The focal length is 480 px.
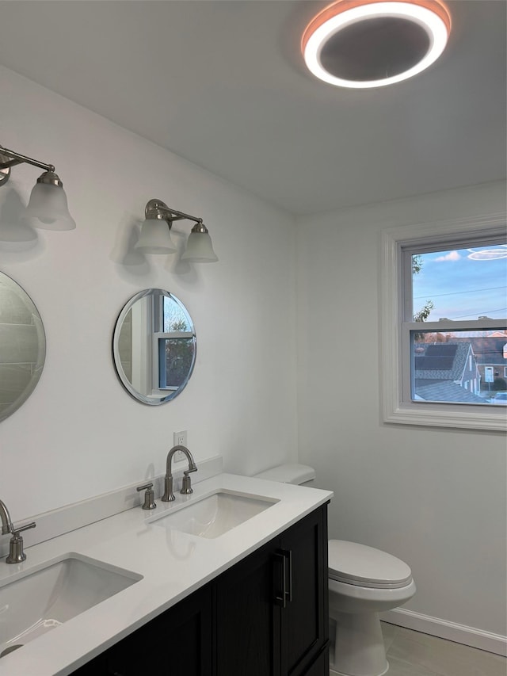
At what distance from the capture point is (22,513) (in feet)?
4.93

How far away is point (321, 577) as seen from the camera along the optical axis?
197cm

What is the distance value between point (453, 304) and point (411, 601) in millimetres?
1696

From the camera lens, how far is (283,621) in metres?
1.70

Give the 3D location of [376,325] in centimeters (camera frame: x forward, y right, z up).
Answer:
(285, 74, 8)

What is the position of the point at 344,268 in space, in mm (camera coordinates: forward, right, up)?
(2969, 567, 435)

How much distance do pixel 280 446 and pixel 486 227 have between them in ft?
5.60

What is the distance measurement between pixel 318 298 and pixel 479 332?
961 mm

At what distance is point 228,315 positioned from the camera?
2.50 meters

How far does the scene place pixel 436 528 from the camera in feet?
8.64

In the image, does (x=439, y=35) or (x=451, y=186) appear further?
(x=451, y=186)

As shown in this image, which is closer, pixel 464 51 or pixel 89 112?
pixel 464 51

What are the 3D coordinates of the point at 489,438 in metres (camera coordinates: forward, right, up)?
(2.51, 1.25, -0.53)

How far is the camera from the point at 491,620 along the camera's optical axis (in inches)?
97.0

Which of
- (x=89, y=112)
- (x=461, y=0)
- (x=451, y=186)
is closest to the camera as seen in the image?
(x=461, y=0)

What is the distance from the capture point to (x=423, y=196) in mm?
2725

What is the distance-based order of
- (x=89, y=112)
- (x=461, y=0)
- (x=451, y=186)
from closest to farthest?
1. (x=461, y=0)
2. (x=89, y=112)
3. (x=451, y=186)

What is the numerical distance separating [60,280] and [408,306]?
2005mm

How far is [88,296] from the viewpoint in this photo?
5.74 feet

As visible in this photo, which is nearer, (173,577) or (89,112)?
(173,577)

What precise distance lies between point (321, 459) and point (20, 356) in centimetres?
204

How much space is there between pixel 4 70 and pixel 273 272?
1736 mm

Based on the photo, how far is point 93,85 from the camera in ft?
5.31
